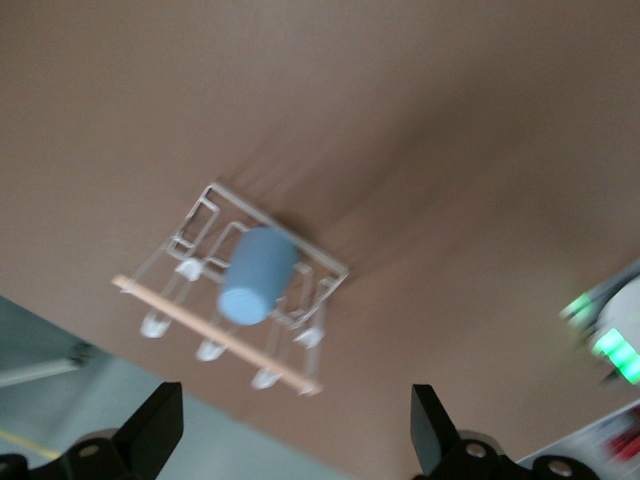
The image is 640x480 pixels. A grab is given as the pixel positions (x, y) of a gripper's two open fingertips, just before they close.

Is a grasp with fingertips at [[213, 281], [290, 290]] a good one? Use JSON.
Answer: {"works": true}

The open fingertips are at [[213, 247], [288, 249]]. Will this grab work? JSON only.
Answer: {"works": false, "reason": "misses"}

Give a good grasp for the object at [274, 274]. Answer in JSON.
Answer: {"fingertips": [[217, 273], [287, 299]]}

